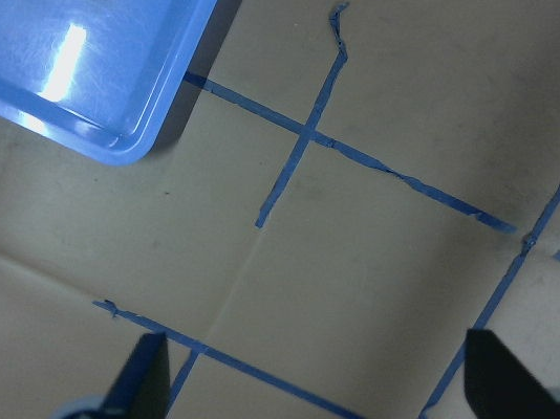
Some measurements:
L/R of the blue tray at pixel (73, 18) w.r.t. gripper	Left.
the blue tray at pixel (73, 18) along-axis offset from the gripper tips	30 cm.
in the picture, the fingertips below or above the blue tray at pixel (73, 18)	Below.
